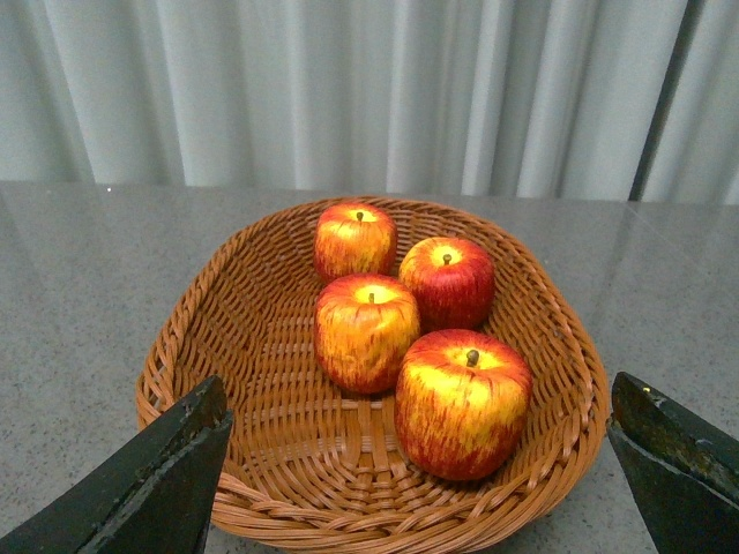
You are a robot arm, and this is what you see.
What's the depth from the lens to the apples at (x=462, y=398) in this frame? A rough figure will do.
Somewhere near 20 centimetres.
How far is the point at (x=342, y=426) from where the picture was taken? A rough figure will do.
Close to 27 centimetres.
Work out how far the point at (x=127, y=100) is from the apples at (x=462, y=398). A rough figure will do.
They're about 65 centimetres apart.
